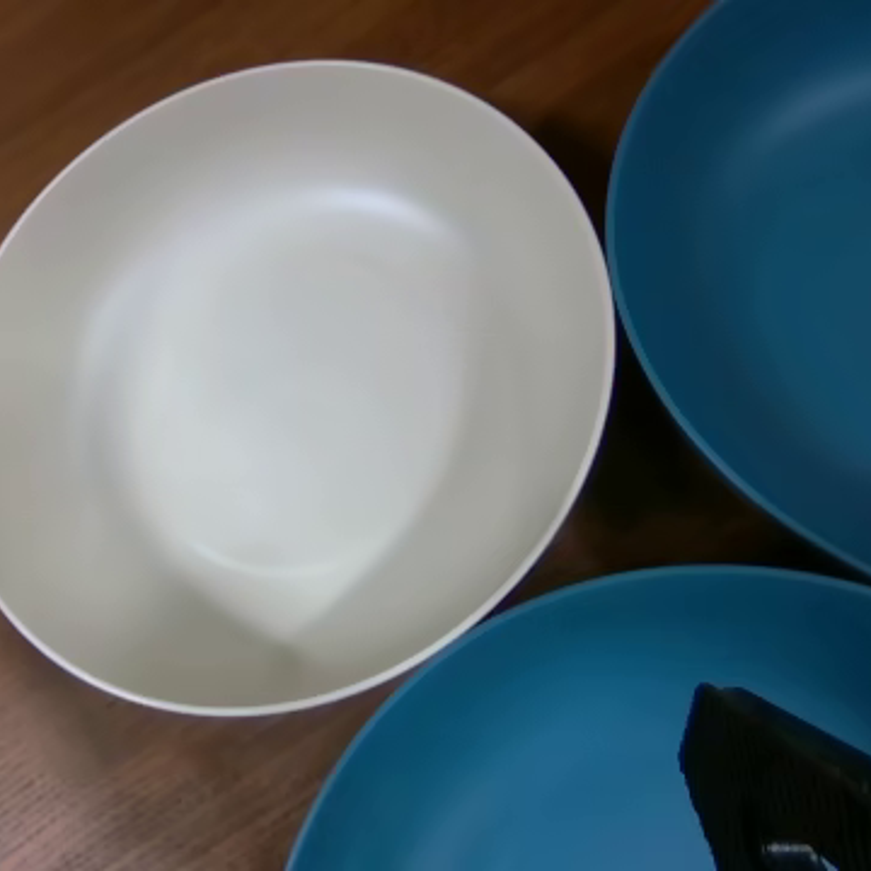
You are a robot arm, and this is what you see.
Along where the gripper points, the separation between its tips and the white bowl at pixel (x=284, y=354) is 19.2 cm.
Along where the gripper points, the separation between its tips and the blue bowl at pixel (x=860, y=204) is 18.1 cm.
Taken left-right from the claw, the blue bowl at pixel (x=860, y=204) is located 16.5 cm to the right.
In the wrist camera image, pointing straight at the blue bowl at pixel (x=860, y=204) requires the gripper to move up.
To grasp the white bowl at pixel (x=284, y=354), the jaws have to slide left.
